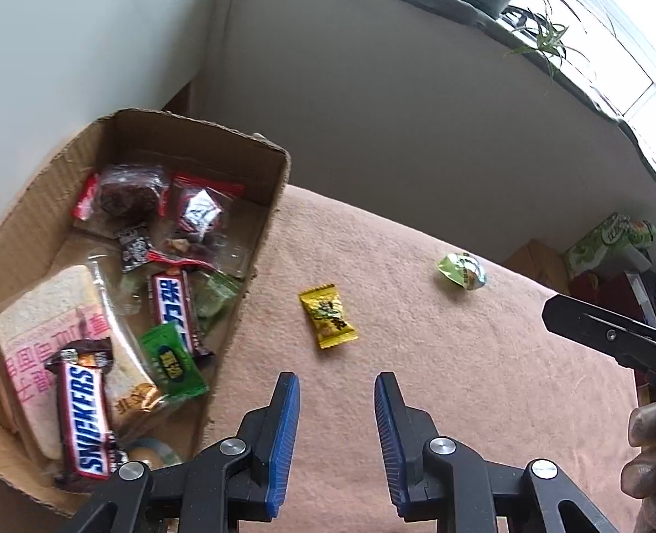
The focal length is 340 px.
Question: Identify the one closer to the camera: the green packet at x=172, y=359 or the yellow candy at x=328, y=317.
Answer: The green packet is closest.

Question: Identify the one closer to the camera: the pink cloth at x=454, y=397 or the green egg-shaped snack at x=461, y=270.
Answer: The pink cloth is closest.

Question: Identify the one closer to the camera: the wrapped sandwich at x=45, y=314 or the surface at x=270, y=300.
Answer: The wrapped sandwich at x=45, y=314 is closest.

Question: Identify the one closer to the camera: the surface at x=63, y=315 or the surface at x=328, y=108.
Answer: The surface at x=63, y=315 is closest.

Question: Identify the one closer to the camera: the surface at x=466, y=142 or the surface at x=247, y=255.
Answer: The surface at x=247, y=255 is closest.

